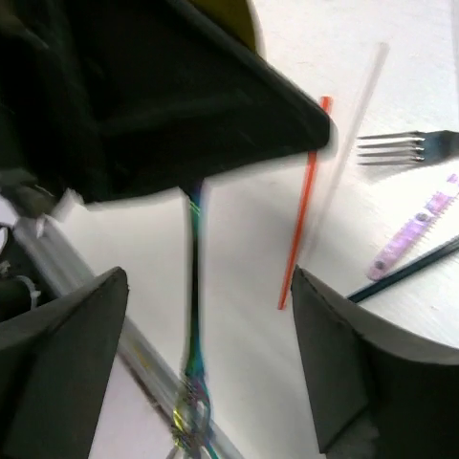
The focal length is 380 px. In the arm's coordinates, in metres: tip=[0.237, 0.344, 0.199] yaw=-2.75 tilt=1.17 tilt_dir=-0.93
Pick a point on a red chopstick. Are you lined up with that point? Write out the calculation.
Red chopstick: at (313, 164)
Going straight down, the gripper lands at: (328, 298)
Error right in the image ≈ -0.007 m
Error up in the image ≈ 0.115 m
Image right, in the arm's axes = (cos(yaw), sin(yaw)) = (cos(-2.75), sin(-2.75)) = (-0.924, -0.382)
Image up, in the arm's axes = (-sin(yaw), cos(yaw)) = (0.382, -0.924)
Move = error right × image right + error up × image up = -0.007 × (-0.924, -0.382) + 0.115 × (0.382, -0.924) = (0.050, -0.104) m
Goal = tip + move = (0.237, 0.344) + (0.050, -0.104) = (0.287, 0.240) m
Distance to move = √(0.050² + (-0.104)²) = 0.115 m
Lined up (within 0.02 m)? 0.115 ≥ 0.02, so no
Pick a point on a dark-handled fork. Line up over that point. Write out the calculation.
Dark-handled fork: at (404, 148)
Going straight down, the gripper lands at: (328, 298)
Error right in the image ≈ 0.066 m
Error up in the image ≈ 0.115 m
Image right, in the arm's axes = (cos(yaw), sin(yaw)) = (cos(-2.75), sin(-2.75)) = (-0.924, -0.382)
Image up, in the arm's axes = (-sin(yaw), cos(yaw)) = (0.382, -0.924)
Move = error right × image right + error up × image up = 0.066 × (-0.924, -0.382) + 0.115 × (0.382, -0.924) = (-0.017, -0.131) m
Goal = tip + move = (0.237, 0.344) + (-0.017, -0.131) = (0.220, 0.213) m
Distance to move = √((-0.017)² + (-0.131)²) = 0.132 m
Already lined up (within 0.02 m)? 0.132 ≥ 0.02, so no
